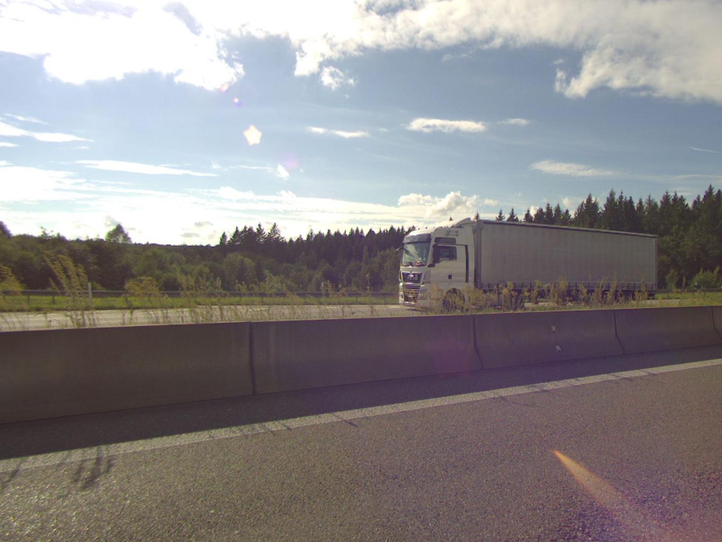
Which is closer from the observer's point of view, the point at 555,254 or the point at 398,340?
the point at 398,340

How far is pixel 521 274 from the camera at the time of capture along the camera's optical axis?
76.5 feet

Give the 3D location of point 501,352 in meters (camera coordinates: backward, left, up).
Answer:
(-7.83, -2.26, -1.26)

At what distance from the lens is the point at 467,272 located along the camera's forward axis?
71.6 feet

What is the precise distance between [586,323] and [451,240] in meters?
13.4

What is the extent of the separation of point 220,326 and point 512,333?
4.69m

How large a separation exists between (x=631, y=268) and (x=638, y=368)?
2303 cm

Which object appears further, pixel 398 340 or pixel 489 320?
pixel 489 320

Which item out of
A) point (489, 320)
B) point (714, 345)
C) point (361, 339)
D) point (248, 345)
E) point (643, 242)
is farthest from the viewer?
point (643, 242)

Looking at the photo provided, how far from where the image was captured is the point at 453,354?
7.39m

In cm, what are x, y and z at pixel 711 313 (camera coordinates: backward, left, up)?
(-1093, -811, -95)

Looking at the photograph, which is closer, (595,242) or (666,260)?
(595,242)

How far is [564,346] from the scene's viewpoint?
848cm

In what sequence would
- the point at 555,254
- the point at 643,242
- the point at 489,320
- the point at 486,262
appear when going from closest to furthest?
the point at 489,320 → the point at 486,262 → the point at 555,254 → the point at 643,242

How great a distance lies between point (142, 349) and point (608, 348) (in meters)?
7.80

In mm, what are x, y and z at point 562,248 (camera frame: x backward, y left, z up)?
(-24681, -10366, 1110)

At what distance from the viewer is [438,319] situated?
7.48 metres

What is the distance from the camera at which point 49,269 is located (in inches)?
3251

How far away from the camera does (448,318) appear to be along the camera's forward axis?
25.0ft

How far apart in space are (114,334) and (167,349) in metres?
0.55

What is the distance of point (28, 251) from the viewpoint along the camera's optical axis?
80.2 m

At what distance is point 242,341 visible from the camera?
6168 mm

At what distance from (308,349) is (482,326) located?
2.97 m
